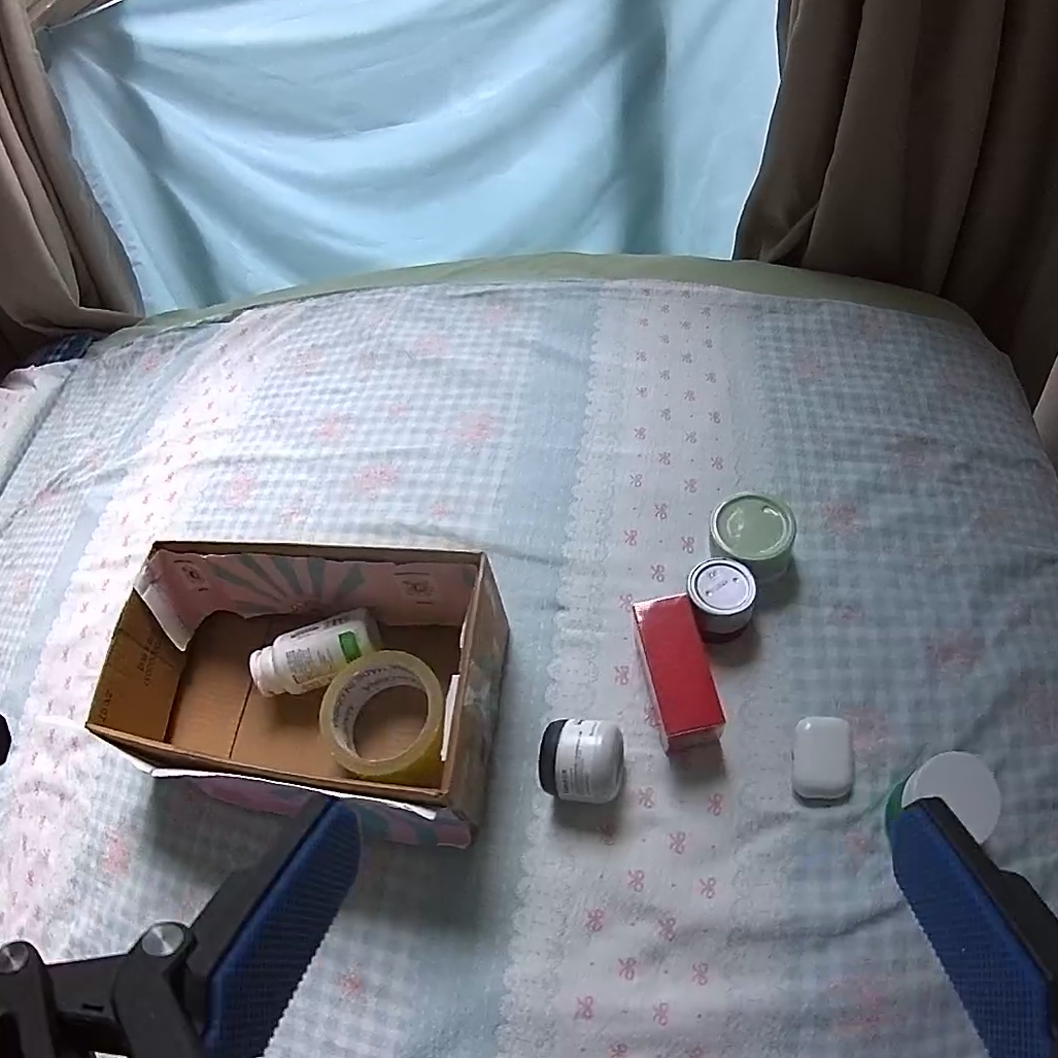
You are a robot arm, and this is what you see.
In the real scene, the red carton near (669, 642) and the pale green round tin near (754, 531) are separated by 11.9 centimetres, point to point.
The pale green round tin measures 7.2 centimetres across.
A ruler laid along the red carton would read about 10.8 centimetres.
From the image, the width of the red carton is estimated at 4.3 centimetres.
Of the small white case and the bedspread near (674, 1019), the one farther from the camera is the small white case.
